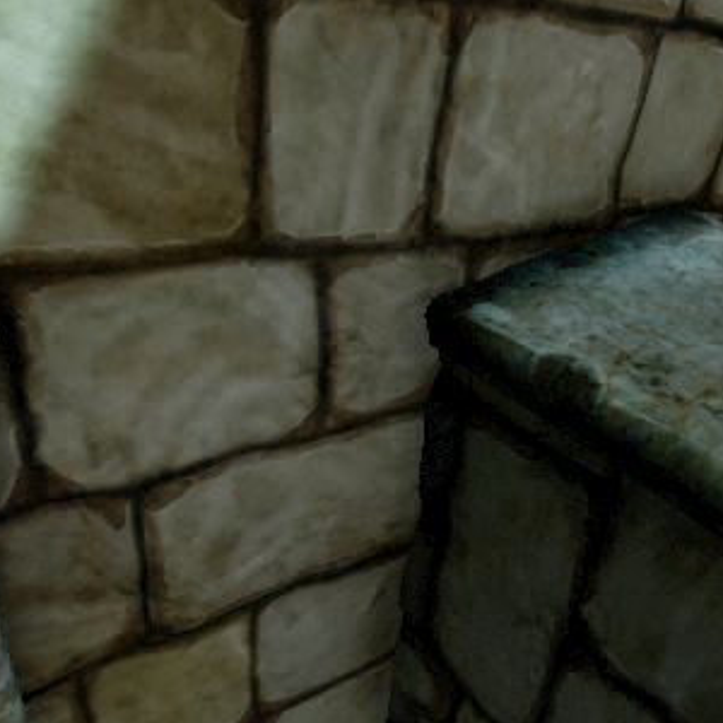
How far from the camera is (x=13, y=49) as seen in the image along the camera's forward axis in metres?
0.89

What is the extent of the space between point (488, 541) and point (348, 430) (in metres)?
0.33

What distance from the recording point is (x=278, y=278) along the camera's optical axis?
116 cm

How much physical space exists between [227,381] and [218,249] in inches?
7.8

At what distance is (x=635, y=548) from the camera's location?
1.08m

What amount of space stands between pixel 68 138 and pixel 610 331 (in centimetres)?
77

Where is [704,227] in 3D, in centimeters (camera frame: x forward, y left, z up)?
(151, -68, 26)

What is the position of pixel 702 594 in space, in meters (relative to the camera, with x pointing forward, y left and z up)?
(0.98, -0.47, -0.32)

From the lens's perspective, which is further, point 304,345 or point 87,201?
point 304,345

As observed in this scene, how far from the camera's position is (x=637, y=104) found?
1.41m

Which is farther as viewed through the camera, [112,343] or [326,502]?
[326,502]

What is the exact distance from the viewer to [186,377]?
113 centimetres

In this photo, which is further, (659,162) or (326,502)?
(659,162)

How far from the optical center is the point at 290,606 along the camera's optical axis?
4.84 feet

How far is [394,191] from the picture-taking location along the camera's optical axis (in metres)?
1.20

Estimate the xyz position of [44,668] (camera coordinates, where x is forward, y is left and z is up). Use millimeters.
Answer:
(1191, 477, -475)

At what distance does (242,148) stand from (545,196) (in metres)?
0.57

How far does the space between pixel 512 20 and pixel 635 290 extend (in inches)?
17.8

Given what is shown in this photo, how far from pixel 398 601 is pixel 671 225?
97cm

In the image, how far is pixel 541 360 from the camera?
3.78 ft

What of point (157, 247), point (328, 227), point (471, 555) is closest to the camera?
point (157, 247)

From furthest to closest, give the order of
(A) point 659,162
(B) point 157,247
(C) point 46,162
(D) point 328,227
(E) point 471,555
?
(A) point 659,162 > (E) point 471,555 > (D) point 328,227 > (B) point 157,247 > (C) point 46,162

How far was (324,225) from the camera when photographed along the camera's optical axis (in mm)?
1170
